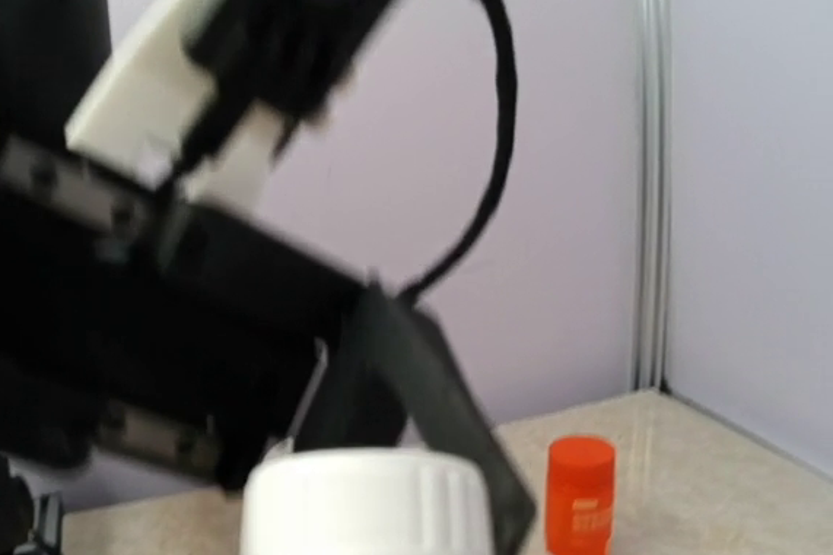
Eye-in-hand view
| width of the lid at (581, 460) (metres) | 0.049 |
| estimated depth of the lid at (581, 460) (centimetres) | 52.8 |
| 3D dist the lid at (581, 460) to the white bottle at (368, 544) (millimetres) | 494 |
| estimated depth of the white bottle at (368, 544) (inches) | 2.8 |
